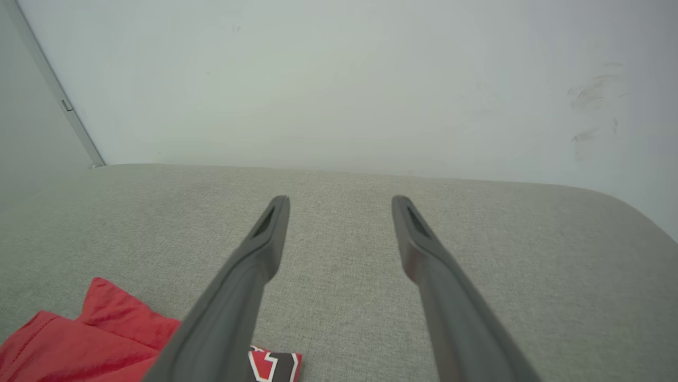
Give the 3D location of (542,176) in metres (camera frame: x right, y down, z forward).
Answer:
(0.474, -0.024, 0.582)

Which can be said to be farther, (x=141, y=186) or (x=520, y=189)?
(x=141, y=186)

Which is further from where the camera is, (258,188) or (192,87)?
(192,87)

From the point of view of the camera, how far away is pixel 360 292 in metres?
0.25

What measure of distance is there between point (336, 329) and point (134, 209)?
374mm

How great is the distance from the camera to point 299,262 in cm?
28.4

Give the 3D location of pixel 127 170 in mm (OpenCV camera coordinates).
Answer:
(-456, -37, 551)

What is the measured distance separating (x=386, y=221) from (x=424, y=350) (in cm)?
16.2

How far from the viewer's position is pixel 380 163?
0.66m

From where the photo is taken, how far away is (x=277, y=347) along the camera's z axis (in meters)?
0.21

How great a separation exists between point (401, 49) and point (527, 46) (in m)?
0.23

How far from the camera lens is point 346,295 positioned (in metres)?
0.25

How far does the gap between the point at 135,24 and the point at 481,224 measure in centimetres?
87.0

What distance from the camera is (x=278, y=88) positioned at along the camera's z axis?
0.62 m

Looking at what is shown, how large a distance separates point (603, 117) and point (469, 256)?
499mm

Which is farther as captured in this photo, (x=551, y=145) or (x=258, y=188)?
(x=551, y=145)

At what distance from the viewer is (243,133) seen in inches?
27.81

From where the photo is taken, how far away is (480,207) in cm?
35.8

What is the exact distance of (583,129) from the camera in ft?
1.69

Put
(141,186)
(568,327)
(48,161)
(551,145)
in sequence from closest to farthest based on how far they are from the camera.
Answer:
(568,327) < (141,186) < (551,145) < (48,161)

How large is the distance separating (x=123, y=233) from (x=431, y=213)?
42.3 centimetres

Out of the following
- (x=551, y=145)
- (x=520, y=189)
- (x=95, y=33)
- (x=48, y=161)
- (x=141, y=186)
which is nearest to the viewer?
(x=520, y=189)

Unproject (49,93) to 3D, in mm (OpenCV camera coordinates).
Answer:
(-879, -288, 741)
